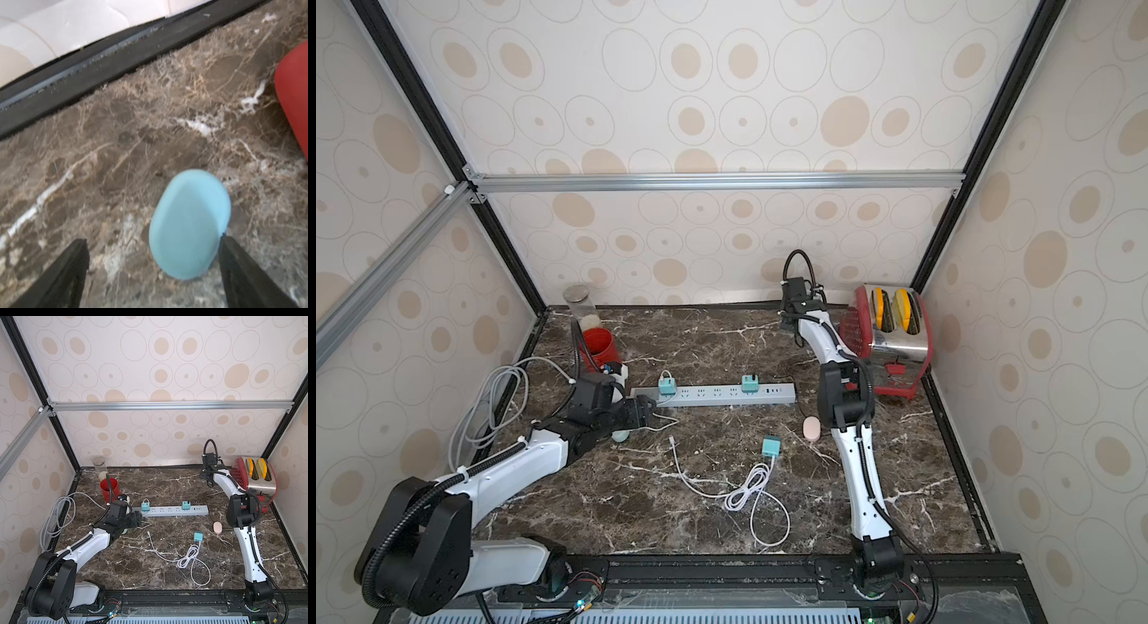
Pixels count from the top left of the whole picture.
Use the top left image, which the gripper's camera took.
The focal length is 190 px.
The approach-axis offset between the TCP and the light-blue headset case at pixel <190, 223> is 0.4 inches.
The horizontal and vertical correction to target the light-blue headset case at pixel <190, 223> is 0.8 inches right and 0.1 inches up.
